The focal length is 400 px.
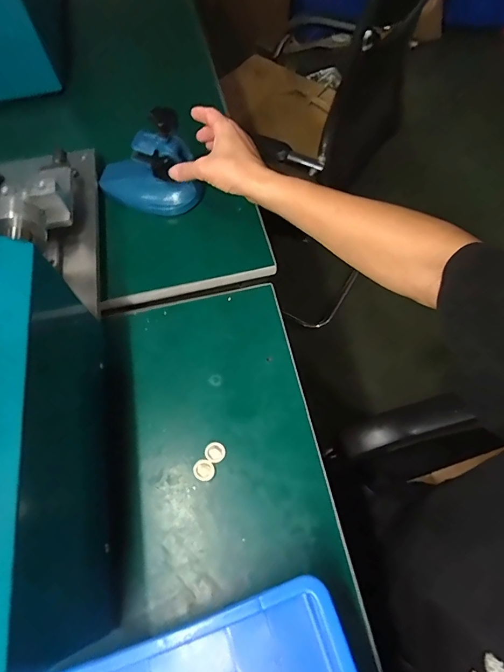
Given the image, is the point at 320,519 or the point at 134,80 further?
the point at 134,80

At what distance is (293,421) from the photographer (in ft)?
1.388

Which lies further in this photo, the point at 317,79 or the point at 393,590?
the point at 317,79

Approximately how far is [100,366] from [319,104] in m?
0.917

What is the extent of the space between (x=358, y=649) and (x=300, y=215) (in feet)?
1.322

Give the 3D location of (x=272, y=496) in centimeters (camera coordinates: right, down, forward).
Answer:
(2.0, 15.9, 39.3)

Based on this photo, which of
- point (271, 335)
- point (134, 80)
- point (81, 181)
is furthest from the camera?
point (134, 80)

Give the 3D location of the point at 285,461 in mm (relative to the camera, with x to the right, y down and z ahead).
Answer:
(34, 128, 405)

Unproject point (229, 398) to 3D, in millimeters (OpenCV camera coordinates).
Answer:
(-25, 69, 437)

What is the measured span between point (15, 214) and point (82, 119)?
449 millimetres

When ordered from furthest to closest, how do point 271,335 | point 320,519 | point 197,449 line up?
point 271,335
point 197,449
point 320,519

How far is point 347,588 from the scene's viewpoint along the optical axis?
351 mm

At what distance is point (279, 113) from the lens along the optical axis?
3.378ft

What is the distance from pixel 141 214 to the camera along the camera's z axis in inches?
22.80

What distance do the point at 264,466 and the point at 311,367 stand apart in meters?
0.647

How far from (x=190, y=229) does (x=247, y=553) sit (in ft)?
1.424

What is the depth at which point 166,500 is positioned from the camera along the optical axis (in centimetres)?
39.3

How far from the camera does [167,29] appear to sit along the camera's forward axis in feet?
3.878

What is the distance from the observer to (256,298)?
1.601 ft

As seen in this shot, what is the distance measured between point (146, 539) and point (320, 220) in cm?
36.0

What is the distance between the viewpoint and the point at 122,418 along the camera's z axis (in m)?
0.421

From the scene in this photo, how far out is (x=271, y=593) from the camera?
0.304 meters
